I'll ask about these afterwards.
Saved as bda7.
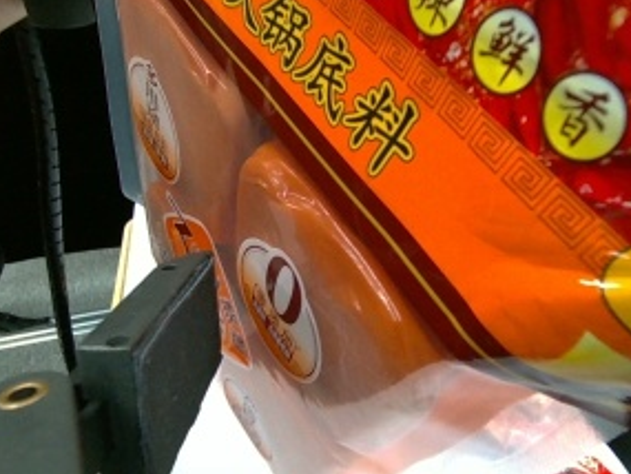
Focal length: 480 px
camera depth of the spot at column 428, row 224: 2.5 inches.
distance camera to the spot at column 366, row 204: 2.8 inches.
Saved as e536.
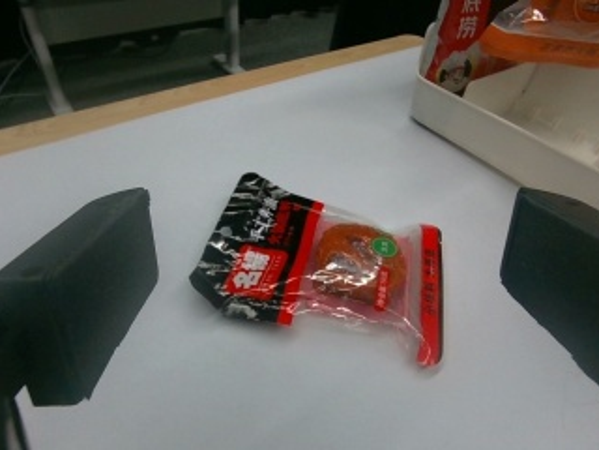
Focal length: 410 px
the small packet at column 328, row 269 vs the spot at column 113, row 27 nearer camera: The small packet at column 328, row 269.
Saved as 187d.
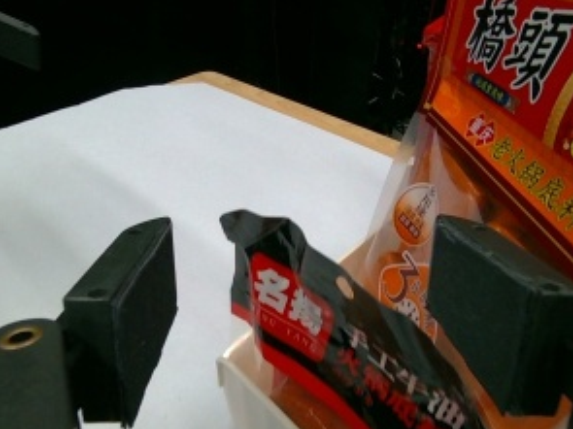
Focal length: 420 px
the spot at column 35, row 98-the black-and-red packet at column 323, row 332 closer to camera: The black-and-red packet at column 323, row 332.
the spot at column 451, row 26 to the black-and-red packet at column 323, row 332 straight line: 7.1 inches.
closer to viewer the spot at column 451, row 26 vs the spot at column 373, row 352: The spot at column 373, row 352.
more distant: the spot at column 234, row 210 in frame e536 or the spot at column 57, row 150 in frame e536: The spot at column 57, row 150 in frame e536.
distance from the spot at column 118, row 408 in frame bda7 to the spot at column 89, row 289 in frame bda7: 59.5 inches.
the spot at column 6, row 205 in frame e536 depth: 11.6 inches.
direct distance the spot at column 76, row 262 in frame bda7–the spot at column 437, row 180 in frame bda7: 66.0 inches.
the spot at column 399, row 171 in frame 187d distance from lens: 10.2 inches.
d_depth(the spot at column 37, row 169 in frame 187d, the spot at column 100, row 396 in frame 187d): 15.6 inches.
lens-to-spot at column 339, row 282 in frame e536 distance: 9.9 inches.
